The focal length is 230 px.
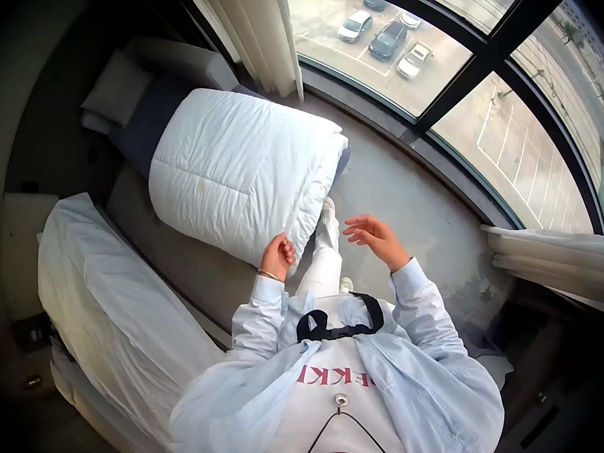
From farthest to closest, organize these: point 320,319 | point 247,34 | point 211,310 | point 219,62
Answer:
point 211,310 > point 219,62 > point 247,34 > point 320,319

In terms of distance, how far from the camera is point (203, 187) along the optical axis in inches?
29.75

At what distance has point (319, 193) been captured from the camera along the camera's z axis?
76.5 cm

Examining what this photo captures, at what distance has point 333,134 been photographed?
788 mm

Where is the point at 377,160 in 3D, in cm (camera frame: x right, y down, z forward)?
(44.8, -38.6, 127.8)

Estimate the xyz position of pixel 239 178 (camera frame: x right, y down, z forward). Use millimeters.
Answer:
(-208, -162, 745)

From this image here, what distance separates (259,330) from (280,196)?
44.5cm

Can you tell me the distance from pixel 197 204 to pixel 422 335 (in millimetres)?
783

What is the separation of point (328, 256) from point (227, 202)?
0.43 m

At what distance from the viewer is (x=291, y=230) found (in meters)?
0.76

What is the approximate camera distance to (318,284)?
706 millimetres

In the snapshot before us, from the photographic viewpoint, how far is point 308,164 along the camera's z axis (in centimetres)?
74.7

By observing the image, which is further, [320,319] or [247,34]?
[247,34]

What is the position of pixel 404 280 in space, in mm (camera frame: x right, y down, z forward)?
(187, 98, 386)

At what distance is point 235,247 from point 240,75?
4.221 ft

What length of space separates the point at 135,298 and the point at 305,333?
107.3cm

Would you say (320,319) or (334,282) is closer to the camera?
(320,319)

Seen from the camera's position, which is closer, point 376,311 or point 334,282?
point 376,311

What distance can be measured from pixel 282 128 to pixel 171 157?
0.43 meters

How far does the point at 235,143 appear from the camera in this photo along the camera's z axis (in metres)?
0.74

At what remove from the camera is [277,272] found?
0.47 m

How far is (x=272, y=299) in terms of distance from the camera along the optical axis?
450 millimetres

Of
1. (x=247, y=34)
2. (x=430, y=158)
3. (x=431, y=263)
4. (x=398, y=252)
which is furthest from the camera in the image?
(x=431, y=263)
